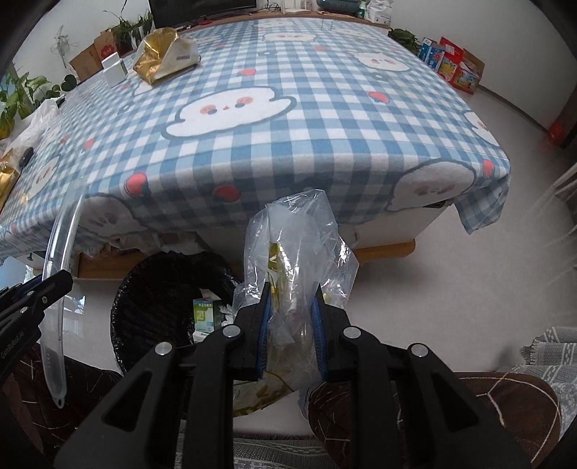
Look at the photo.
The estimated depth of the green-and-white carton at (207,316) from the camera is 0.44 m.
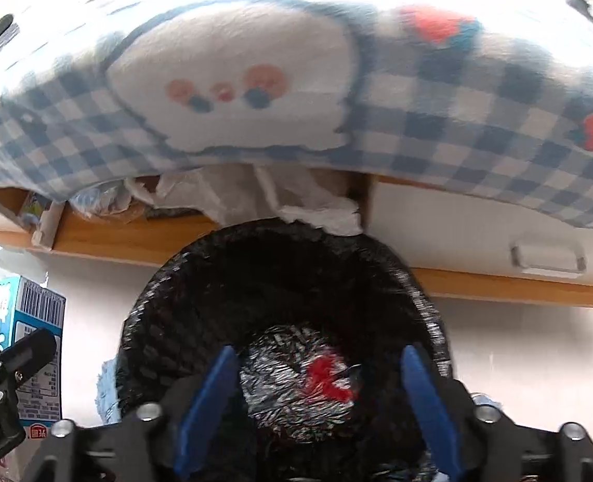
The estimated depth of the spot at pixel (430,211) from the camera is 0.24 m.
